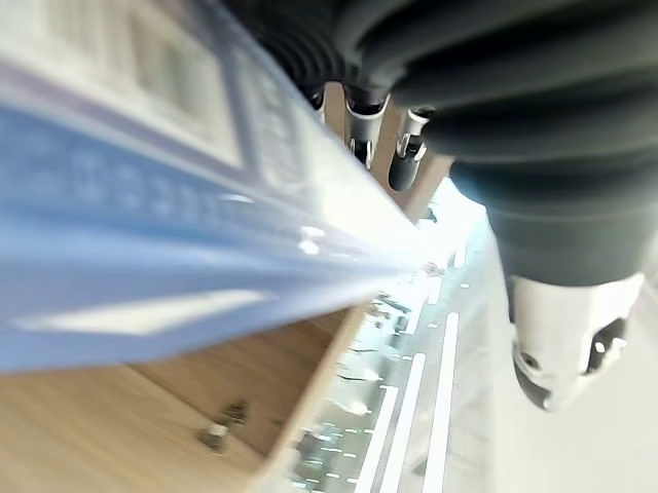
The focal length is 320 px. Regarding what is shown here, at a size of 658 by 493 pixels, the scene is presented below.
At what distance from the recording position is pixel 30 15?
68 mm

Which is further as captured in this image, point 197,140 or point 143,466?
point 143,466

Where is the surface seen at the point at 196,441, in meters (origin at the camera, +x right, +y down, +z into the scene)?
(-0.251, 0.318, 0.587)

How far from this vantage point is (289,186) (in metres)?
0.103

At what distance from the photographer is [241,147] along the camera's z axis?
0.303 feet

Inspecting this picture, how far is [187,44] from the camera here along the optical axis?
0.264 ft

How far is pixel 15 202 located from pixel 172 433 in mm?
618

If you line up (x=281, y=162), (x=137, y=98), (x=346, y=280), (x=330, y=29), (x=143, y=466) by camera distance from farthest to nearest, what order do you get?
1. (x=143, y=466)
2. (x=346, y=280)
3. (x=281, y=162)
4. (x=137, y=98)
5. (x=330, y=29)

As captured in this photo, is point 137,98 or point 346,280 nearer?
point 137,98

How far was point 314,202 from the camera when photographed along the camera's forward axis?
108 millimetres

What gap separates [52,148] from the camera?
98mm

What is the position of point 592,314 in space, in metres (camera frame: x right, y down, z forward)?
(0.052, 0.010, 0.066)

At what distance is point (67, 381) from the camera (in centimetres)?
58.8

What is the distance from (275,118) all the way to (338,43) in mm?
49

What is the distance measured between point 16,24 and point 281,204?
0.228 ft

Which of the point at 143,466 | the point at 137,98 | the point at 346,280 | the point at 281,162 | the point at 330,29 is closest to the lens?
the point at 330,29

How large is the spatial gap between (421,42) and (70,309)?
0.148 m

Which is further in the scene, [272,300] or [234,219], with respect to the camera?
[272,300]

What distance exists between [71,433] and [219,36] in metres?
0.700

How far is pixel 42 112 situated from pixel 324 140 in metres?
0.073

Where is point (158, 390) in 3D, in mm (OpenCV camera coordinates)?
(-340, 242, 624)

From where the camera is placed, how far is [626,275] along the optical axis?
5.8 centimetres

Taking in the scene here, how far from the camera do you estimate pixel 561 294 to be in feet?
0.311
